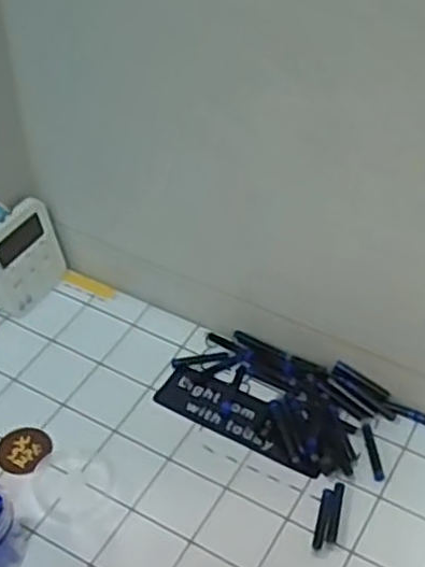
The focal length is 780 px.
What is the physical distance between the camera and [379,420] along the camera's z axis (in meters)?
0.588

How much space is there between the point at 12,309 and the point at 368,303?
29.7 cm

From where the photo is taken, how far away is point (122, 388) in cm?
60.8

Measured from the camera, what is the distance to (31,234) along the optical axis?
655mm

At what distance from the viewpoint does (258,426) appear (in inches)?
22.98

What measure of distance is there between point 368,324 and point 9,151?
39.0 cm

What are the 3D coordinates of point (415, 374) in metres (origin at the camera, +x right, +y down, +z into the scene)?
(0.151, 0.068, 0.579)

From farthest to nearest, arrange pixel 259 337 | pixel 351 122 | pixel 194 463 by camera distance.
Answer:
pixel 259 337
pixel 194 463
pixel 351 122

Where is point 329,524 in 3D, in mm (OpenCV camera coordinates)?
(81, 165, 526)

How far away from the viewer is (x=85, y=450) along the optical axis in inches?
22.19

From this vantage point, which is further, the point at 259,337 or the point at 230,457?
the point at 259,337

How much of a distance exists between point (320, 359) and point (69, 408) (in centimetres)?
19.8

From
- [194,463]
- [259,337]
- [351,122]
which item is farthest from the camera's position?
[259,337]

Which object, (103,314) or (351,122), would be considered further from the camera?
(103,314)

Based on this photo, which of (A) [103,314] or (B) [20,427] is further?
(A) [103,314]

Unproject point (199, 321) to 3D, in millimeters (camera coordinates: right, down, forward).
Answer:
(-11, 32, 659)

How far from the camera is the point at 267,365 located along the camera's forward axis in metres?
0.617

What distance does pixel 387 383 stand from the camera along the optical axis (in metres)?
0.597

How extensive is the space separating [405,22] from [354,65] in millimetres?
39

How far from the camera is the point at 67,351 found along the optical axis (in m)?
0.638

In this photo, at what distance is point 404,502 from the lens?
54.1 centimetres

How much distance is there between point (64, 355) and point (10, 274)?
8.1cm

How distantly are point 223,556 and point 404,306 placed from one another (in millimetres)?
213
